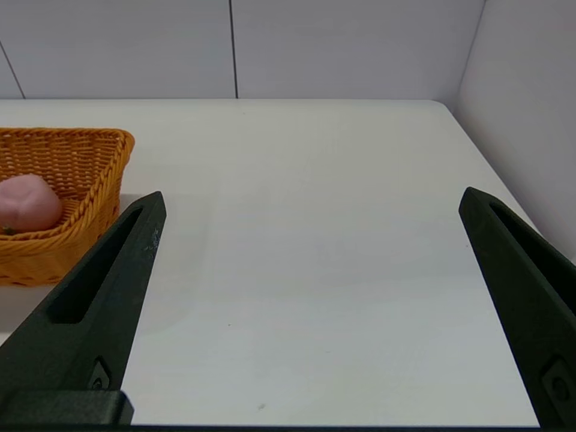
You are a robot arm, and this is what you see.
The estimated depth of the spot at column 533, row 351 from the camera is 9 cm.
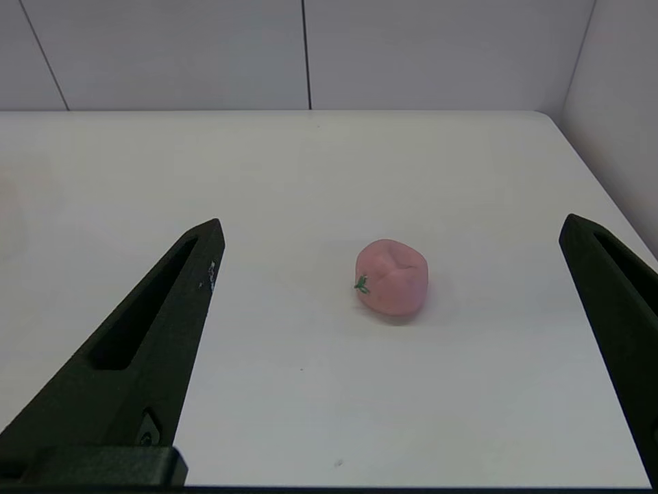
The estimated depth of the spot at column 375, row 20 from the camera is 58 cm.
